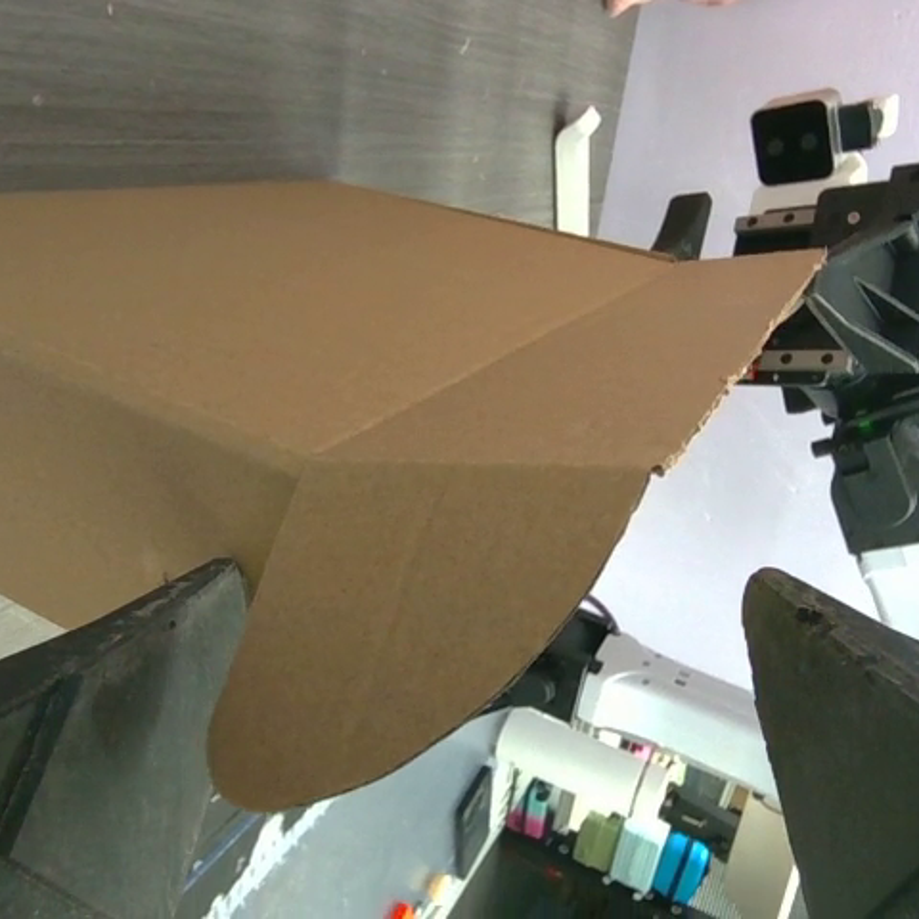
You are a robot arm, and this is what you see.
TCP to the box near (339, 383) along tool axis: 3.2cm
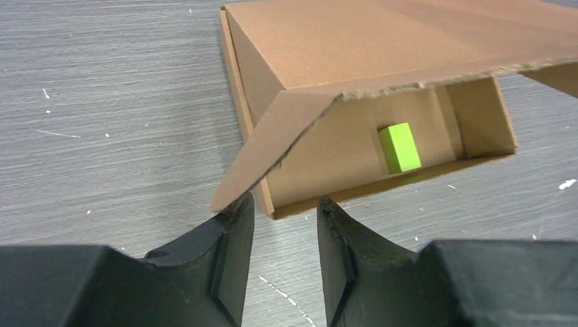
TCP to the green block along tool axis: 13.8cm
